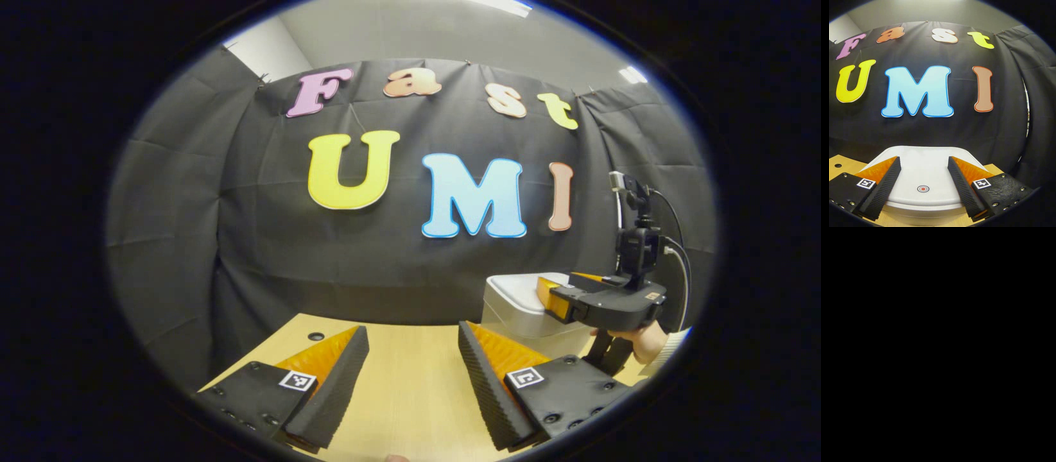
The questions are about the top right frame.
[request] Let me know whether the point at column 919, row 58 is farther from the camera than 20 cm. Answer yes or no.
[reply] Yes.
[request] Depth reading at the point at column 895, row 138?
[reply] Approx. 42.9 cm.
[request] the point at column 982, row 84 or the point at column 900, row 133 nearer to camera
[reply] The point at column 900, row 133.
[request] How long would a straight line from the point at column 920, row 48 to the point at column 945, row 107 be?
[reply] Approx. 41.1 cm.
[request] How far into the scene is the point at column 920, row 48, counting from the camera?
[reply] Approx. 44.9 cm.
[request] please estimate depth for the point at column 922, row 86
[reply] Approx. 42.8 cm.
[request] How far does the point at column 945, row 107 lie from the point of view of this shot?
[reply] Approx. 44.6 cm.
[request] Estimate the real-world distance between the point at column 982, row 84 and the point at column 900, row 133.
[reply] Approx. 51.8 cm.
